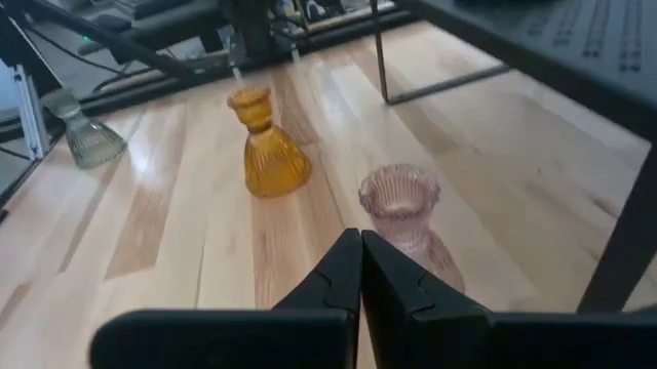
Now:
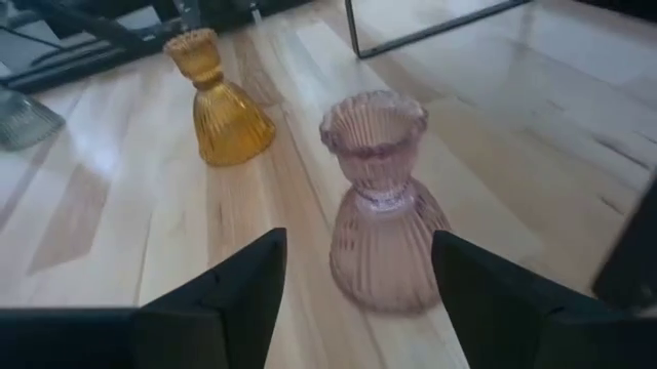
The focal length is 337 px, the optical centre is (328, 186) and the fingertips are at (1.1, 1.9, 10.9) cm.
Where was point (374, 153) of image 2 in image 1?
[399, 217]
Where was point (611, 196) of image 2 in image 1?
[595, 250]
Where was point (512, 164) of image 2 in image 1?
[515, 215]
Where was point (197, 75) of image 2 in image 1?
[251, 122]
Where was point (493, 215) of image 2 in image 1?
[494, 260]
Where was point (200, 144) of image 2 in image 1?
[248, 177]
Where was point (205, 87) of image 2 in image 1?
[256, 131]
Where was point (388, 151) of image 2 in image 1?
[409, 216]
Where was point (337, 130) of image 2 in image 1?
[371, 193]
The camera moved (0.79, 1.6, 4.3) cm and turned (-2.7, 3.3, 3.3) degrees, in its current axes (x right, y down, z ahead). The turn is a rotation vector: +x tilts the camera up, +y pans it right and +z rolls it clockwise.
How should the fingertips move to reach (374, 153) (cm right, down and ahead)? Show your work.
In image 1: (399, 217)
Lens distortion: small
Corrected for the turn = (399, 217) rotated by (2.7, -3.3, -3.3) degrees = (380, 197)
Shift in y = 197 − 153 = 44 px
Pixels from centre = 197 − 186 = 11 px
Depth = (focal length × move down − pixels from centre × move ahead) / shift = (337 × 1.6 − 11 × 4.3) / 44 = (539.2 − 47.3) / 44 = 491.9 / 44 = 11.2 cm
Right of the camera = (x − centre x) × depth / focal length = (374 − 328) × 11.2 / 337 = 1.5 cm
Down from the camera = (y − centre y) × depth / focal length = (153 − 186) × 11.2 / 337 = -1.1 cm
Offset = (right, down, depth) − fingertips = (1.5, -1.1, 11.2) − (1.1, 1.9, 10.9) = (0.4, -3.0, 0.3) cm
Between the fingers? no
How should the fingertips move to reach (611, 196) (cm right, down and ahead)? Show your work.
In image 1: (595, 250)
Lens distortion: small
Corrected for the turn = (595, 250) rotated by (2.7, -3.3, -3.3) degrees = (566, 217)
Shift in x = 566 − 611 = -45 px
Pixels from centre = 566 − 328 = 238 px
Depth = (focal length × move right − pixels from centre × move ahead) / shift = (337 × 0.79 − 238 × 4.3) / (-45) = (266.23 − 1023.4) / (-45) = -757.17 / (-45) = 16.8 cm
Right of the camera ≈ 14.3 cm
Down from the camera ≈ 0.5 cm
Offset = (right, down, depth) − fingertips = (14.3, 0.5, 16.8) − (1.1, 1.9, 10.9) = (13.2, -1.4, 5.9) cm
Between the fingers? no
